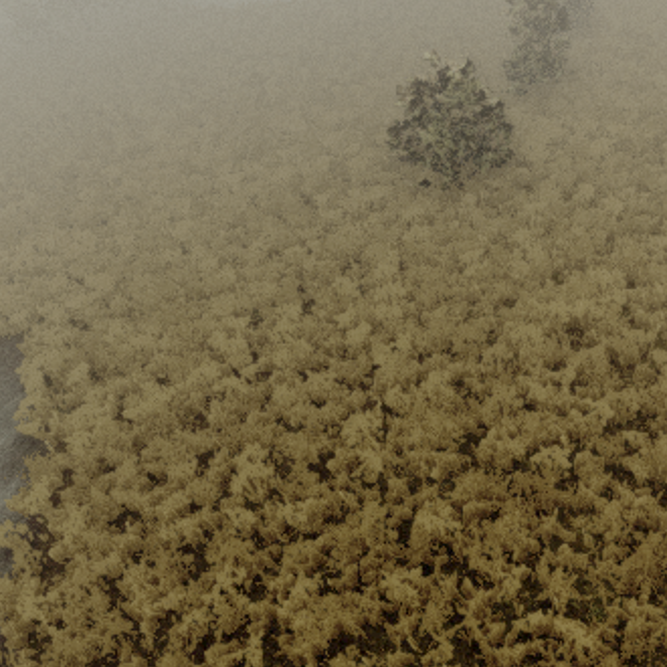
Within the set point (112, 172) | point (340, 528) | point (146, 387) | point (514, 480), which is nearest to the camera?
point (340, 528)

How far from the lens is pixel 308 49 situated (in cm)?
2999

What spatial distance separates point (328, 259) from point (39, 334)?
6.46 m

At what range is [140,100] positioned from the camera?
30103mm

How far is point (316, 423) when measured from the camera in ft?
34.6

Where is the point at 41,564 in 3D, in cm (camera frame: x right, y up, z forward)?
(-420, -340, 1012)

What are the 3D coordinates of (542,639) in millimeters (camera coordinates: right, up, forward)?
(2436, -3525, 7194)

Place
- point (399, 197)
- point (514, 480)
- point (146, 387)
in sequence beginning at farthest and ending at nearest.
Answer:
point (399, 197)
point (146, 387)
point (514, 480)

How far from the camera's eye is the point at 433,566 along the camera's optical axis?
831 centimetres

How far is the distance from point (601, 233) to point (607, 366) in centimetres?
394

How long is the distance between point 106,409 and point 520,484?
7.65 meters

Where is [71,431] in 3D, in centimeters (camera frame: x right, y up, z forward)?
(-448, -172, 1201)

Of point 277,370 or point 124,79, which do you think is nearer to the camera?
point 277,370

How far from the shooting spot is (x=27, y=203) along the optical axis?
2177 cm

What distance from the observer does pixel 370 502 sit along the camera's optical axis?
28.2ft

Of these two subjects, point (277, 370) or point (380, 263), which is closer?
point (277, 370)

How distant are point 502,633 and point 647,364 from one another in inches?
196

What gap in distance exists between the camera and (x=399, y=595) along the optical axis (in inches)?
304

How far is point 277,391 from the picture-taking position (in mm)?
11289

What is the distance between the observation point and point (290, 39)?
33.3 metres

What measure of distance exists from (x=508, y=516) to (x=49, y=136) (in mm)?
24713

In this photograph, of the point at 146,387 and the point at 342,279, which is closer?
the point at 146,387

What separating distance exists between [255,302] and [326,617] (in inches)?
308
